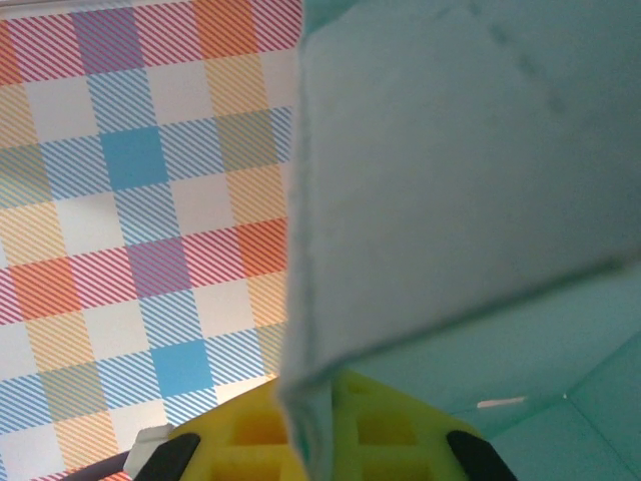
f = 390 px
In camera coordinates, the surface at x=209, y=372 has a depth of 26.0 inches.
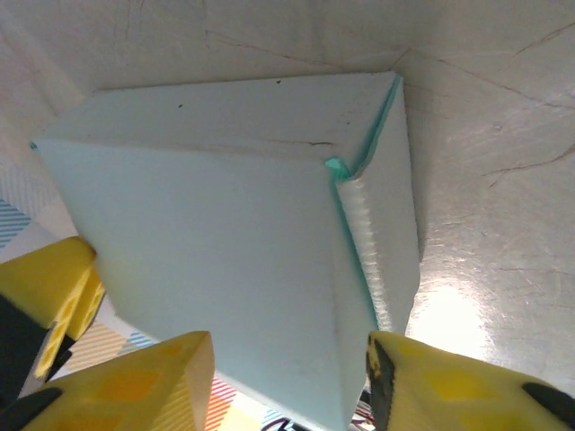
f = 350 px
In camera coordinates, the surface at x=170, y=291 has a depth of 5.9 inches.
